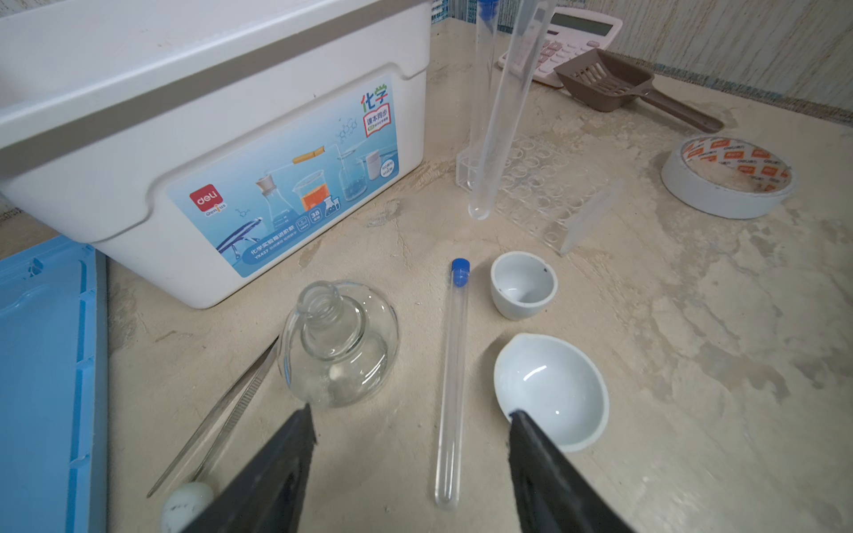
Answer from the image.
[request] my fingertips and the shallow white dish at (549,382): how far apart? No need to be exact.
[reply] approximately 6 in
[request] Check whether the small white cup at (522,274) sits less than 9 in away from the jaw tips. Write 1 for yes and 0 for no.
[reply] 1
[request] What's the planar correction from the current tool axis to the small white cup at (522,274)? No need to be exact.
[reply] 4 in to the right; 1 in down
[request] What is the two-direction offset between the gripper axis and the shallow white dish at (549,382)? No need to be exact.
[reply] 4 in to the right; 3 in down
